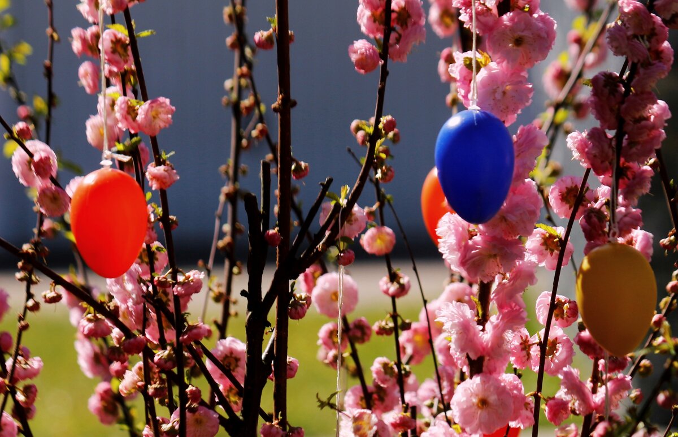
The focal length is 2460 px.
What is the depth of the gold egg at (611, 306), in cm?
125.9
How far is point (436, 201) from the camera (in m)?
1.515
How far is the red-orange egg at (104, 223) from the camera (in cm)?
129.5
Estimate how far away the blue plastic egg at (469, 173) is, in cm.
126.3
